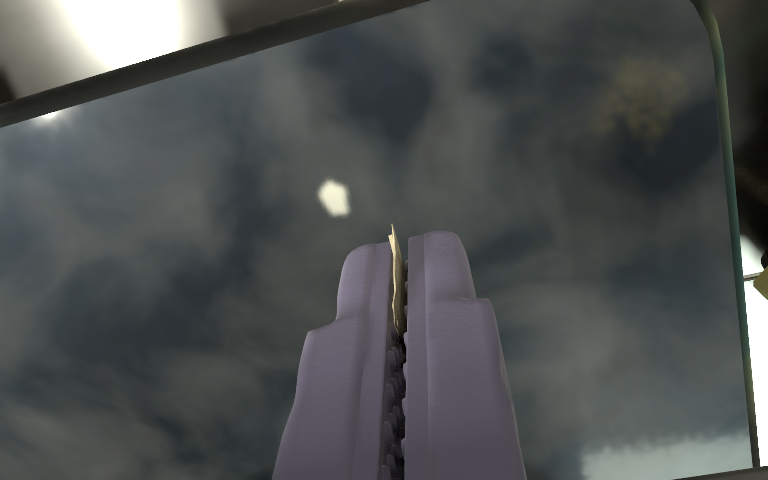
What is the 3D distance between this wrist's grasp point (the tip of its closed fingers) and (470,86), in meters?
0.070

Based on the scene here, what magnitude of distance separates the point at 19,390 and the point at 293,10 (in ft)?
1.452

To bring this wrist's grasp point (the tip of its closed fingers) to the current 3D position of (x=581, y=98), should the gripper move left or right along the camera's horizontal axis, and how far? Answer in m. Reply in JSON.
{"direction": "right", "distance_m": 0.048}

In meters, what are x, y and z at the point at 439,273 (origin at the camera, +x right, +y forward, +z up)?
(0.010, 0.130, -0.006)

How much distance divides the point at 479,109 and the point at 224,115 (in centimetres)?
7.1

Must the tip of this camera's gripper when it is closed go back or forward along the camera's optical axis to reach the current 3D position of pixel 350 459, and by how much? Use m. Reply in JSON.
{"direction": "back", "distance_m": 0.061}

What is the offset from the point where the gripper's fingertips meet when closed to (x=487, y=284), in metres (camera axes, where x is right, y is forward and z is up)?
(0.026, 0.073, -0.006)

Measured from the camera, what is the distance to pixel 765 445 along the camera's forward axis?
802 millimetres

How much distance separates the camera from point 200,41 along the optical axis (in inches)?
24.77

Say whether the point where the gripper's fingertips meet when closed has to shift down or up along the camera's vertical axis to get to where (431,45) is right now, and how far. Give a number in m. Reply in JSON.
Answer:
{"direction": "up", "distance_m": 0.060}

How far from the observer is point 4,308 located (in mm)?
235

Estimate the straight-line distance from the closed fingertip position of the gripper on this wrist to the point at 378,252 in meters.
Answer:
0.012

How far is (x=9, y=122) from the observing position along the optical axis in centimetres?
20.8

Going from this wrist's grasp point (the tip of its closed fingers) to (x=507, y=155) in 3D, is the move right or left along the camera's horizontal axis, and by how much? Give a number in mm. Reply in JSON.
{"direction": "right", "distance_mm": 29}

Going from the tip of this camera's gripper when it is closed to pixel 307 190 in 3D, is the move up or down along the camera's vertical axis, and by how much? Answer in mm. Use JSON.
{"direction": "up", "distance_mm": 23}

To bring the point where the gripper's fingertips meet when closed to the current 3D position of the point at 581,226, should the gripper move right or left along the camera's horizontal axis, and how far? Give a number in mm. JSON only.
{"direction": "right", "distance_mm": 53}

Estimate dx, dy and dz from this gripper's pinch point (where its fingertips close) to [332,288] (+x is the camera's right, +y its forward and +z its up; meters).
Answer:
(-0.022, 0.075, -0.007)

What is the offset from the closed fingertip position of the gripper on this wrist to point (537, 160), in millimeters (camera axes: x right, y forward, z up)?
(38, 55, 31)

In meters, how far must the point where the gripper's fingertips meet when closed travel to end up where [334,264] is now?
0.074

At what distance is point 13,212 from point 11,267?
0.020m
